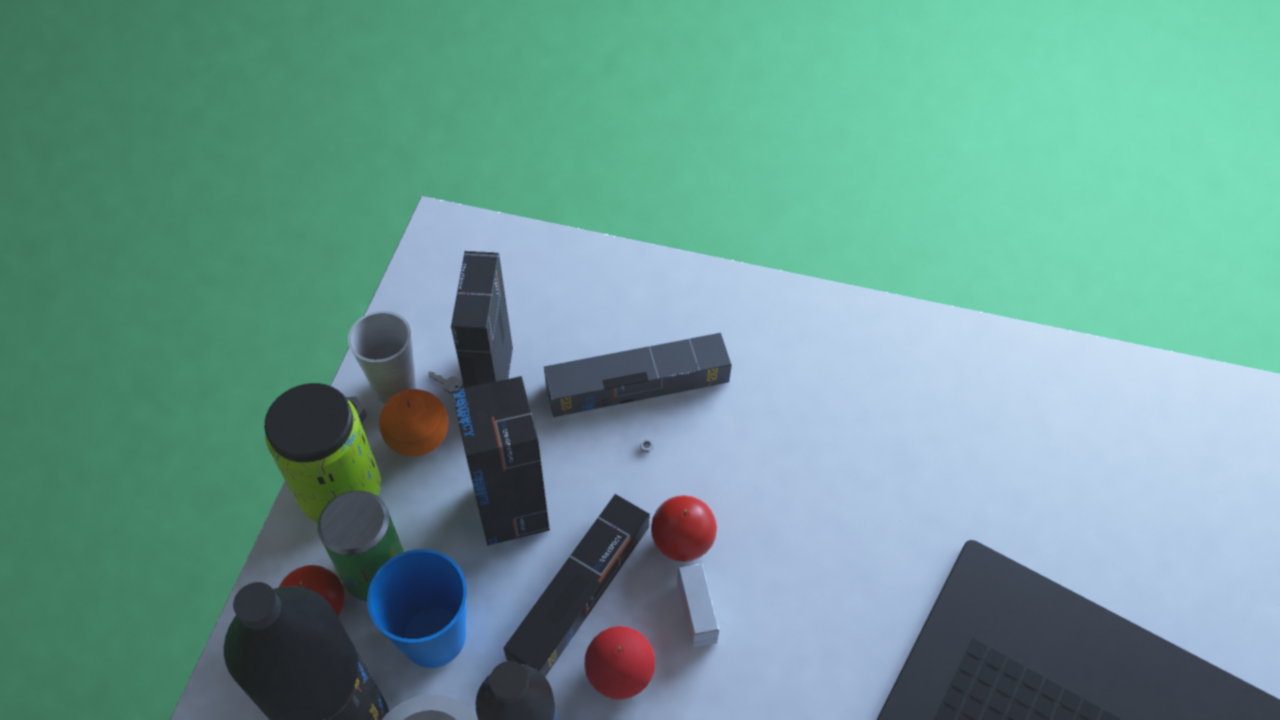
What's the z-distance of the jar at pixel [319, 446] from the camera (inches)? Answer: 42.6 inches
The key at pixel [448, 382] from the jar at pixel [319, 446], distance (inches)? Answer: 9.3 inches
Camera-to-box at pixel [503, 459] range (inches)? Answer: 41.3 inches
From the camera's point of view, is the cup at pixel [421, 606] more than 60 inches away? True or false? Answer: False
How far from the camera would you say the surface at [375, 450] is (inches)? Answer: 49.1 inches
